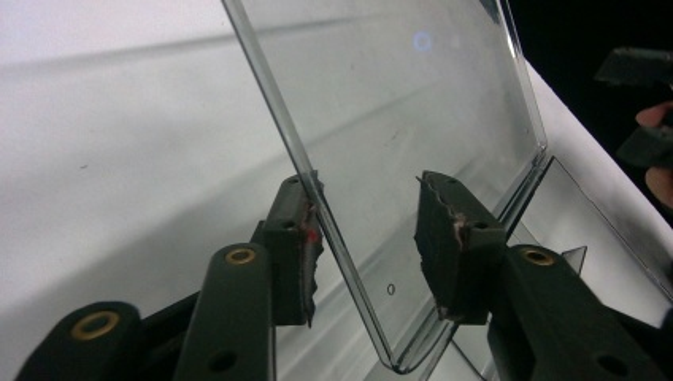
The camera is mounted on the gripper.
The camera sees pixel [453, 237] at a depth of 75 mm.
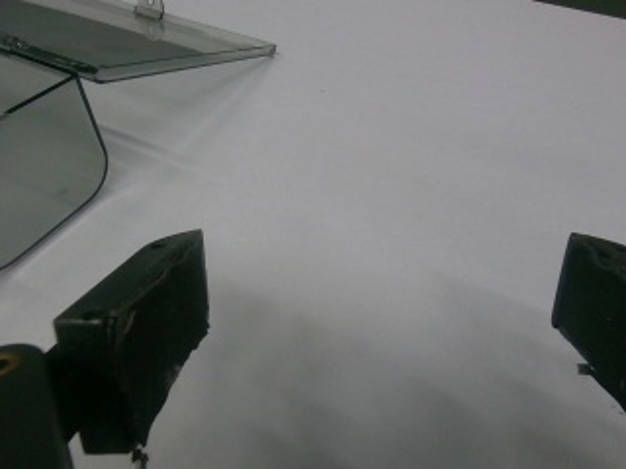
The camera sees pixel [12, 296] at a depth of 138 mm.
